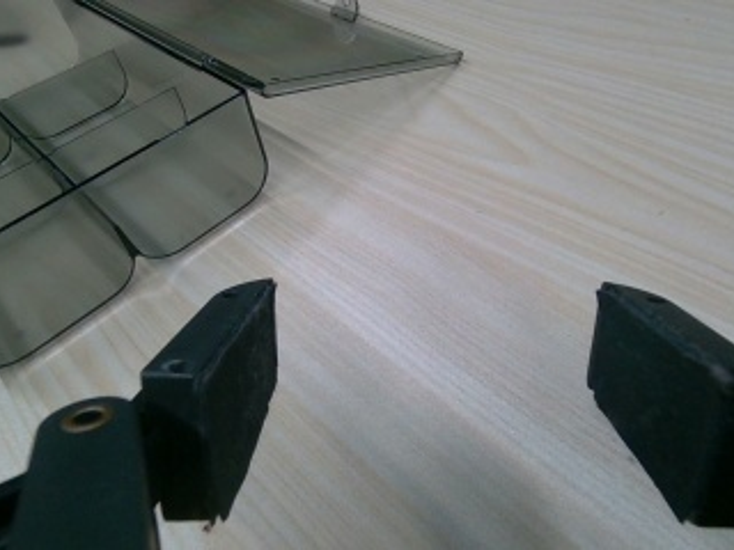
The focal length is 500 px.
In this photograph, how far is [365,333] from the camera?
0.159 meters

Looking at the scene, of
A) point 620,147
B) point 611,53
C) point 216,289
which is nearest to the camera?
point 216,289

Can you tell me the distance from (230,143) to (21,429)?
114 mm

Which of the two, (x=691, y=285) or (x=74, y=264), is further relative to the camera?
(x=74, y=264)

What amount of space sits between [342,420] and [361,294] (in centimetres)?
4.4

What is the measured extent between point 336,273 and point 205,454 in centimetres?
11.2

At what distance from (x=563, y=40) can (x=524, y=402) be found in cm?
20.9

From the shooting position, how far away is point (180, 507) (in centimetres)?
7.0

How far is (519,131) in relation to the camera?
0.214 metres

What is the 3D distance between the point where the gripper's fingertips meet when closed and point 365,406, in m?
0.047

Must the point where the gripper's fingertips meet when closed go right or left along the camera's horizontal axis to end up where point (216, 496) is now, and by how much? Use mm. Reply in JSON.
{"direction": "left", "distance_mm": 34}

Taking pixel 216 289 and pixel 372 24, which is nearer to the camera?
pixel 216 289

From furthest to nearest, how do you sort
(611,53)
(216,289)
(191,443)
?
(611,53) > (216,289) > (191,443)

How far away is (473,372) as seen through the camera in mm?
146

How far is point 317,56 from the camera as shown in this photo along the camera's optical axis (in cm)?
27.4

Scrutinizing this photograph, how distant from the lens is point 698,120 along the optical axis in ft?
0.675

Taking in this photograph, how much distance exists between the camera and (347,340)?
159 mm

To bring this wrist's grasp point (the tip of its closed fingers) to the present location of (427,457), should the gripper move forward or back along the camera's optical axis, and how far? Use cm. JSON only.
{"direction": "forward", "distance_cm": 2.1}

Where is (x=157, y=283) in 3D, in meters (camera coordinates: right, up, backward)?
(-0.076, -0.003, -0.183)

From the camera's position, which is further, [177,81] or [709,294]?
[177,81]

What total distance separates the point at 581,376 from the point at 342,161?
129mm

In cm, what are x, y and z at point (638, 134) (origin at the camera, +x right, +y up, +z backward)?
(11.4, 5.9, -20.5)

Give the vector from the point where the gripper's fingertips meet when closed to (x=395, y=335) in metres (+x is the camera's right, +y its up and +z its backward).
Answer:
(-0.004, -0.013, -0.046)

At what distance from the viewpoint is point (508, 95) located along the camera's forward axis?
0.232m

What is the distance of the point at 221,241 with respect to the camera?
19.2cm

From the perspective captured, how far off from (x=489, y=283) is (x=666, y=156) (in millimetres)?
97

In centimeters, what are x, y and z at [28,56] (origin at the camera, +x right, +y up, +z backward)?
(-20.8, 13.5, -31.3)
